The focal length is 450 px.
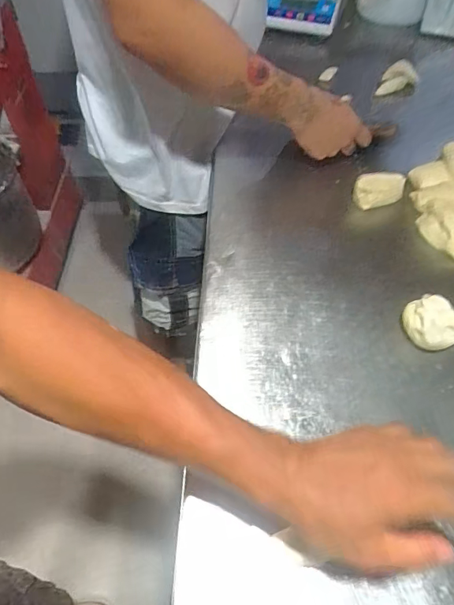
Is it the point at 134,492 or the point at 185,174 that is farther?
the point at 134,492

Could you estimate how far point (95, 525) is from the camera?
1.12 m

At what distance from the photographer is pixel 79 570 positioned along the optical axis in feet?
3.53

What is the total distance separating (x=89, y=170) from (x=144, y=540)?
1.39 meters

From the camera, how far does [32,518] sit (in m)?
1.12

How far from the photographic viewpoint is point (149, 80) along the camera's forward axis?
0.58 m

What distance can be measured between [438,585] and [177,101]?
596 mm

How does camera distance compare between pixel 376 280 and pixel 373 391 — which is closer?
pixel 373 391

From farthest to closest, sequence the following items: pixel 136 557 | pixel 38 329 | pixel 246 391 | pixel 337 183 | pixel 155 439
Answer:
pixel 136 557 > pixel 337 183 > pixel 246 391 > pixel 155 439 > pixel 38 329

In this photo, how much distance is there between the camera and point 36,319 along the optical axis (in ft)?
0.86

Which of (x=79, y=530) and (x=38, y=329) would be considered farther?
(x=79, y=530)

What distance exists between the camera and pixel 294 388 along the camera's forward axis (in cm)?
47.9

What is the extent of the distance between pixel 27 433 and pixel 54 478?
0.446 feet

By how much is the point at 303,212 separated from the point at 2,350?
477 millimetres

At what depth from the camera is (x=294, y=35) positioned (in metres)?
0.94

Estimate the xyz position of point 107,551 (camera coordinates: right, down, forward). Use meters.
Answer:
(-0.294, 0.612, 1.097)

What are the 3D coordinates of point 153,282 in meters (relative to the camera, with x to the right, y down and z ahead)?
(-0.150, -0.040, 0.907)

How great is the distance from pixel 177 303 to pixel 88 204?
96.2cm

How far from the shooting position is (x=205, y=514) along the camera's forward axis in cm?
41.3

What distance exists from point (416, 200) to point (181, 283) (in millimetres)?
459

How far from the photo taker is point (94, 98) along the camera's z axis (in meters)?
0.71

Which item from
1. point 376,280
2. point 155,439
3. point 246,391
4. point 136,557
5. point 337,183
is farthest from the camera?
point 136,557

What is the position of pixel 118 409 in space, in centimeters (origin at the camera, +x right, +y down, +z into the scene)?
(-6.9, 6.8, 28.4)
